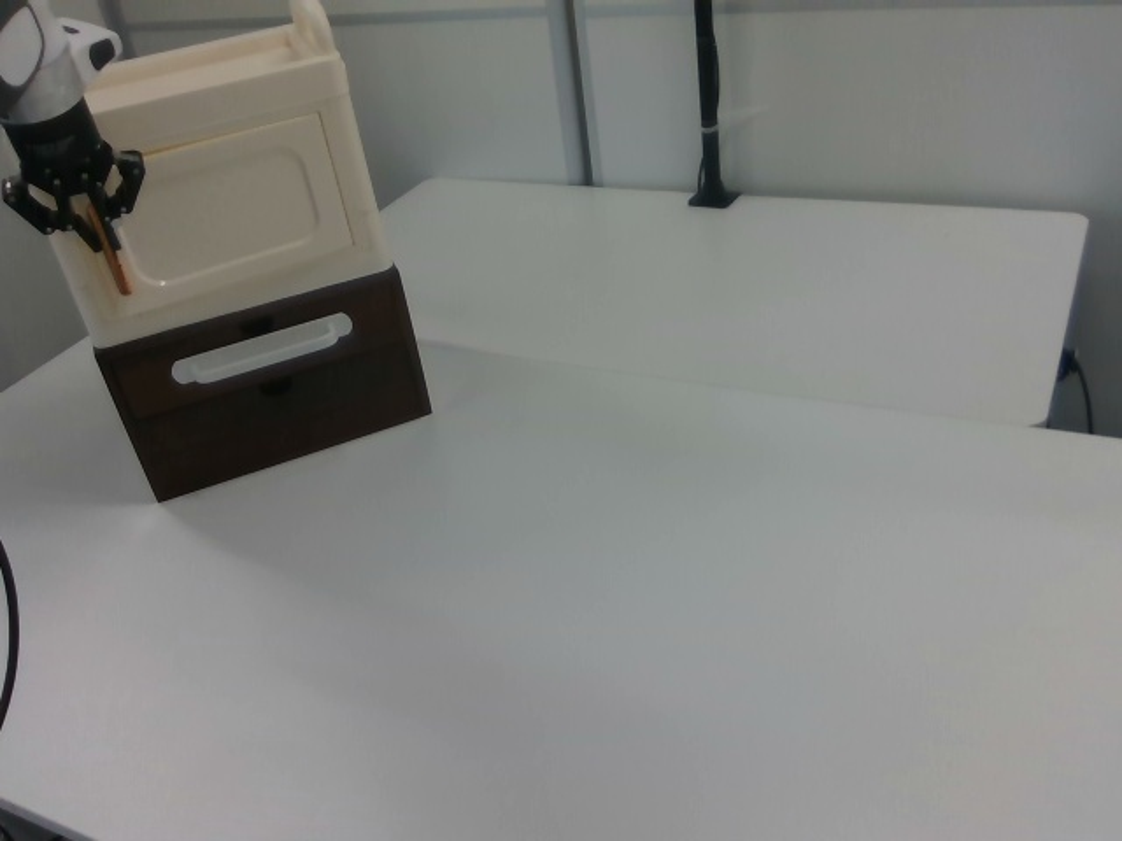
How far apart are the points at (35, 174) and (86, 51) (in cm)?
13.1
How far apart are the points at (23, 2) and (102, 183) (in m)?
0.225
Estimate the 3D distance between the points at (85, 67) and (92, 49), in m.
0.019
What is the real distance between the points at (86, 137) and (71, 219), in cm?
10.5
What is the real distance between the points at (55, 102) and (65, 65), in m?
0.033
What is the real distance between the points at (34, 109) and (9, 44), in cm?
11.3
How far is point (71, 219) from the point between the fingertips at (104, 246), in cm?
5.6
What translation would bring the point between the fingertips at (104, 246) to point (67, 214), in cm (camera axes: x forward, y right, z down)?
-5.8, -1.1, -2.1
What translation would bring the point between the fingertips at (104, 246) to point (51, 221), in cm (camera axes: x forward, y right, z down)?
-5.8, -2.7, -1.5
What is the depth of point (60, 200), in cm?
102.2
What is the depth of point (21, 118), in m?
0.921
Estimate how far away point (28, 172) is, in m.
0.995
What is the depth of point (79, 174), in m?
1.008
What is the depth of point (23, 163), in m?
0.978
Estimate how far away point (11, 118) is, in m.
0.921
